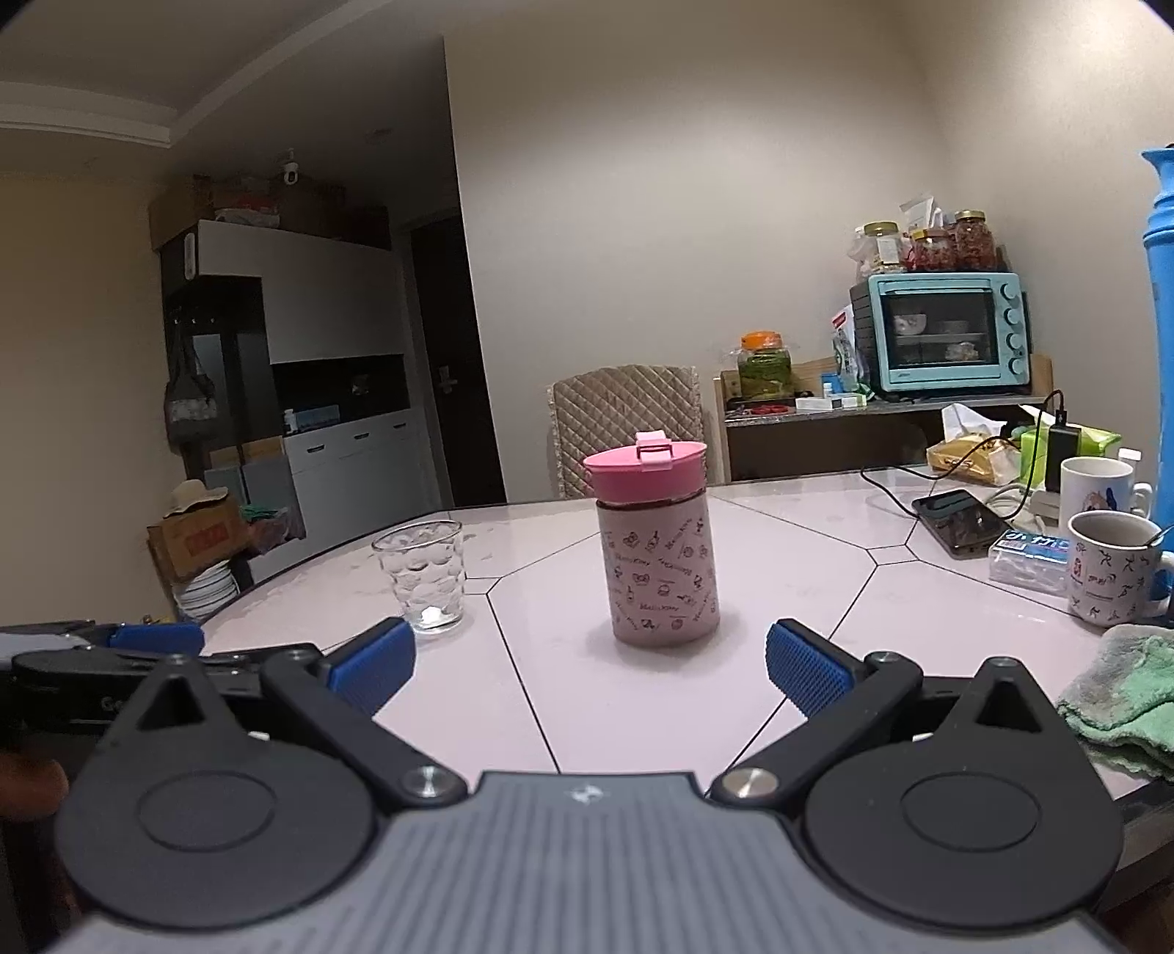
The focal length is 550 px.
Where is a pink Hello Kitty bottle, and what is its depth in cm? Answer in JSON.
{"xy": [650, 488], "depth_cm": 36.5}
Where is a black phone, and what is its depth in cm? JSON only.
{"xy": [963, 525], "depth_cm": 45.9}
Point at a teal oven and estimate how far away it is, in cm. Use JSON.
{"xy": [931, 332], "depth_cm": 112.2}
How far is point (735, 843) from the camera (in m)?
0.043
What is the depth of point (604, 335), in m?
1.597
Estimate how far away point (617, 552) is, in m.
0.390
